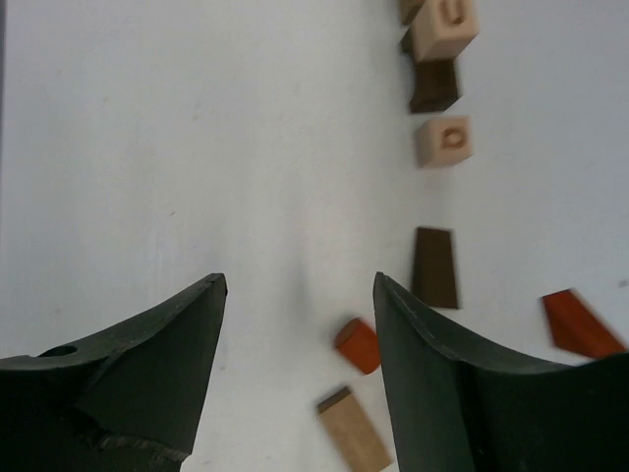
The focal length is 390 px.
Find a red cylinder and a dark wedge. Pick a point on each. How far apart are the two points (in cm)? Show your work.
Red cylinder: pixel (359, 344), depth ≈ 26.2 cm
Dark wedge: pixel (434, 268), depth ≈ 28.4 cm
Offset in the image plane ≈ 7.7 cm
Depth offset = 28.4 − 26.2 = 2.2 cm
Distance = √(offset in the image plane² + depth offset²) = √(7.7² + 2.2²) = 8.0 cm
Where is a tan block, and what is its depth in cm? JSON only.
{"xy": [354, 433], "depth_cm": 26.9}
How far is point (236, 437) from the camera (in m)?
0.28
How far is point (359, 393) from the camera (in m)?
0.29
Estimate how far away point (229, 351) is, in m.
0.28
